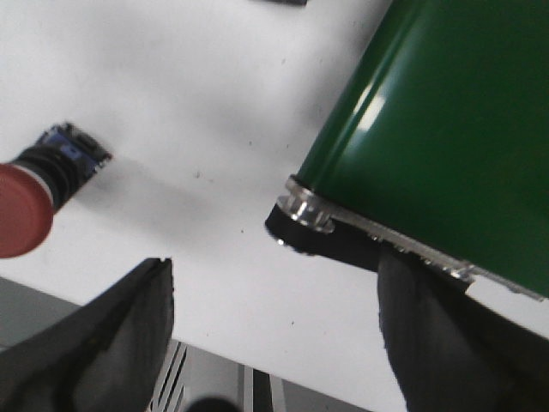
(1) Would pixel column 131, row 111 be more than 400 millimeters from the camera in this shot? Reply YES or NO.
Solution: NO
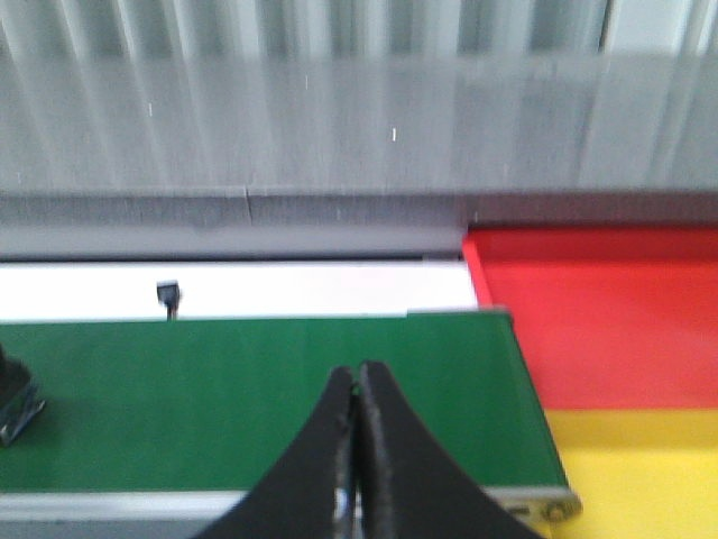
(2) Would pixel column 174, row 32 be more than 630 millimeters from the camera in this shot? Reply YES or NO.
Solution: YES
